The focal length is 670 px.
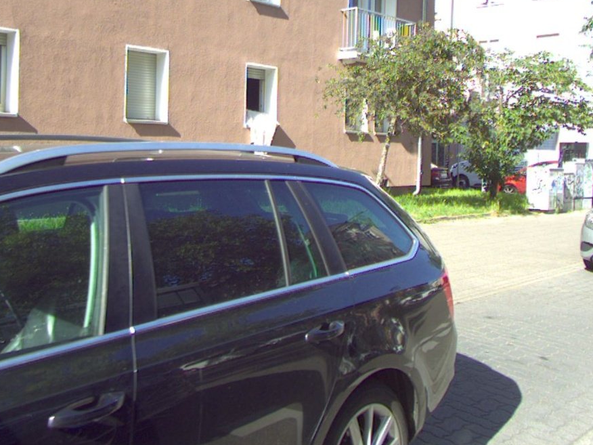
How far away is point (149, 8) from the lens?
12.4m

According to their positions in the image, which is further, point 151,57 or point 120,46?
point 151,57

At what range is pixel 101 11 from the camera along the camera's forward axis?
11.6 m

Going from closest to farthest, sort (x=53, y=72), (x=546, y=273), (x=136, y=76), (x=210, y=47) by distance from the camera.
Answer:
(x=546, y=273) → (x=53, y=72) → (x=136, y=76) → (x=210, y=47)

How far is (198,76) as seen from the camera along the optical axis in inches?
534

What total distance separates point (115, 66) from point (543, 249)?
7.71m

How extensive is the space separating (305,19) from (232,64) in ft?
9.14

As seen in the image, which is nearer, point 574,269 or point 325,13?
point 574,269

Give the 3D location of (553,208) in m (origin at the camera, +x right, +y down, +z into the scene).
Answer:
(6.29, -0.42, 18.29)

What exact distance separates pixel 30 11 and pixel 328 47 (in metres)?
8.31

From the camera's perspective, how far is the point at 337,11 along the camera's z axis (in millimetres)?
16989

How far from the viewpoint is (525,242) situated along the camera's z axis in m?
11.9

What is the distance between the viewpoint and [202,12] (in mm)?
13498

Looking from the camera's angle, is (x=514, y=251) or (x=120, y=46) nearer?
(x=514, y=251)

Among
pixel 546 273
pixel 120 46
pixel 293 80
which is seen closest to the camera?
pixel 546 273

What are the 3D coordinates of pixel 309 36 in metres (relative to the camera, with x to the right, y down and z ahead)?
(0.29, -4.33, 16.28)

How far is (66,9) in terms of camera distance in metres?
11.0

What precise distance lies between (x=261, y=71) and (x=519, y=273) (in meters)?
8.45

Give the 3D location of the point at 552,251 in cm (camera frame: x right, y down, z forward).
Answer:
(378, 38, 1112)

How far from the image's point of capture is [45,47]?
10.8 meters

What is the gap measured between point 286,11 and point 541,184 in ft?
25.3

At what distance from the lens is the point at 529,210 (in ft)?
57.9

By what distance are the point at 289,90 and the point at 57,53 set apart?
6.28 m
